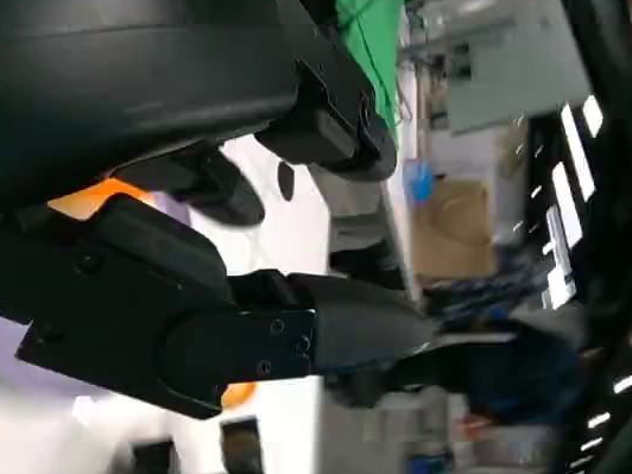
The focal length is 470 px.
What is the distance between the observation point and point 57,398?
26.8 centimetres

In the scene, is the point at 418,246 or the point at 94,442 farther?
the point at 418,246

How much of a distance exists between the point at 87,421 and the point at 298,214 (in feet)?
1.467

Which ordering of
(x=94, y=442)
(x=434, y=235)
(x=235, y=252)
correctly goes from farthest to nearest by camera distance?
1. (x=434, y=235)
2. (x=235, y=252)
3. (x=94, y=442)

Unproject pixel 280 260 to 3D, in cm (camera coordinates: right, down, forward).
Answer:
(-4.6, 3.1, 60.9)

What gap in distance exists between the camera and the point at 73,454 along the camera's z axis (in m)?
0.274

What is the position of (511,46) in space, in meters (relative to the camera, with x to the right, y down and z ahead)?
(0.548, -0.537, 1.315)

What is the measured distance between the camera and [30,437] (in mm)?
250

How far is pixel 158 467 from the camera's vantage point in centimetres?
29.5

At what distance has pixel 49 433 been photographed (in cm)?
26.1

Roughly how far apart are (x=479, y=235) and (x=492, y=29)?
23.30 inches

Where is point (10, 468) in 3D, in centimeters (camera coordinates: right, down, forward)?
(-15.9, 12.1, 23.7)

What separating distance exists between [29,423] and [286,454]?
1.180 feet

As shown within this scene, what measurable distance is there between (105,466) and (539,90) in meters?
1.284

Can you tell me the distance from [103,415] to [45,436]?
0.144 feet

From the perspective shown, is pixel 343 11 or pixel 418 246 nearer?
pixel 343 11

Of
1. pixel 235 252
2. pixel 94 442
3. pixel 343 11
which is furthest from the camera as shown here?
pixel 343 11

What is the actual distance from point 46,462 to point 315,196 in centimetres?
56.8

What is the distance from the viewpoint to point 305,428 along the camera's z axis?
2.024 ft

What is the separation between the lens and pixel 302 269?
0.677 m

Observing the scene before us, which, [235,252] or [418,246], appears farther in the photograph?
[418,246]

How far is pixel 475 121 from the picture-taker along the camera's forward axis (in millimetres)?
1272

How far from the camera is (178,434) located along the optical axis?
1.213ft
